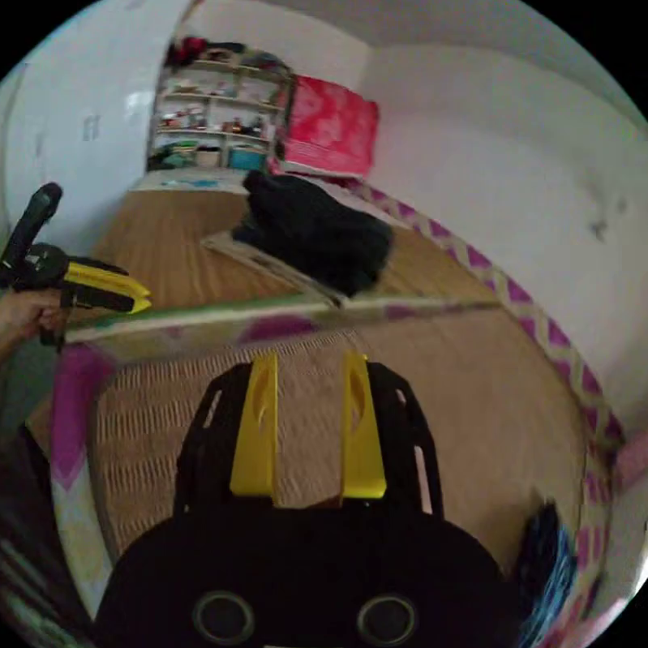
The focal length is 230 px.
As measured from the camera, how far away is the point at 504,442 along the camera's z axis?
413mm

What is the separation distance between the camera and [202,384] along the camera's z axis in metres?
0.295

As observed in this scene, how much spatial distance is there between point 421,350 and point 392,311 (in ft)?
0.456

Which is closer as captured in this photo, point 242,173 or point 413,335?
point 413,335

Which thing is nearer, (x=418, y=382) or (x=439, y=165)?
(x=418, y=382)

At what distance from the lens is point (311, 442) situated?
0.946 feet

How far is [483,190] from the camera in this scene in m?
1.306

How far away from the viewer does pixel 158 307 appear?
365 mm

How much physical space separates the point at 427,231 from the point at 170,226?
1.791 meters

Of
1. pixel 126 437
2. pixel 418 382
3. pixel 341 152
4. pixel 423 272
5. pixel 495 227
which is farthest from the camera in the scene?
pixel 341 152

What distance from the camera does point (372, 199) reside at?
2.093 m

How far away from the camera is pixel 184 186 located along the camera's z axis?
3.390ft

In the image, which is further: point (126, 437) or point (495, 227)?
point (495, 227)

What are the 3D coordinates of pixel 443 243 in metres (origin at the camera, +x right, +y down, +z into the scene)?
(0.932, -0.648, 1.635)

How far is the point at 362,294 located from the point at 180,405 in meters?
0.506

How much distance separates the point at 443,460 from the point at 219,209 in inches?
42.07

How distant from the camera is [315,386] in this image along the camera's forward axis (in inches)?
14.31

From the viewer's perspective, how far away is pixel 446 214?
157.8 cm

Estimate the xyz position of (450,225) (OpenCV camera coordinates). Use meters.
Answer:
(0.978, -0.788, 1.568)

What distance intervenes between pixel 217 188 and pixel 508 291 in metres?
1.914

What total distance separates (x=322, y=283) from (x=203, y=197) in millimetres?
851

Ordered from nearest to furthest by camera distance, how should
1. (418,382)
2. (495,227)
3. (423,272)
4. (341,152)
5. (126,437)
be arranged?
(126,437) < (418,382) < (423,272) < (495,227) < (341,152)

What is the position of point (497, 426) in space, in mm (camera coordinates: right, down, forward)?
(444, 242, 445)
